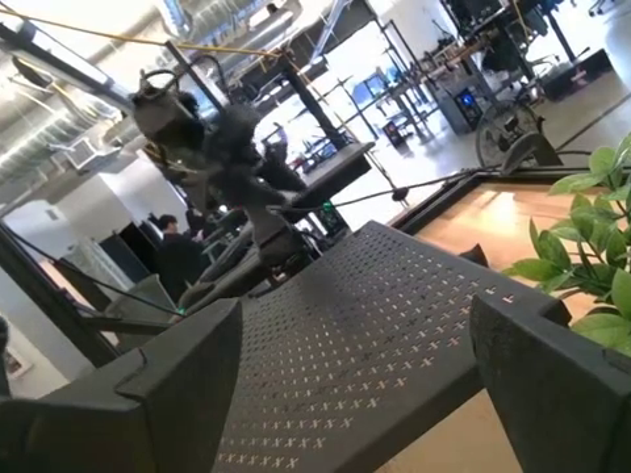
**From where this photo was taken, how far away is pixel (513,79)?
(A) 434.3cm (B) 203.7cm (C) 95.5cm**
A

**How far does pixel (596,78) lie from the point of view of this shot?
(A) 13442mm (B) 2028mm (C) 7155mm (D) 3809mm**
D

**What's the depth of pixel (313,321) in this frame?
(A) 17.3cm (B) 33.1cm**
B

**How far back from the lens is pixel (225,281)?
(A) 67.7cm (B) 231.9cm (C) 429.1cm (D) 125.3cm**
D

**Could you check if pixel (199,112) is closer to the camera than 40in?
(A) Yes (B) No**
A

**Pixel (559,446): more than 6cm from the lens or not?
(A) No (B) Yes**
B

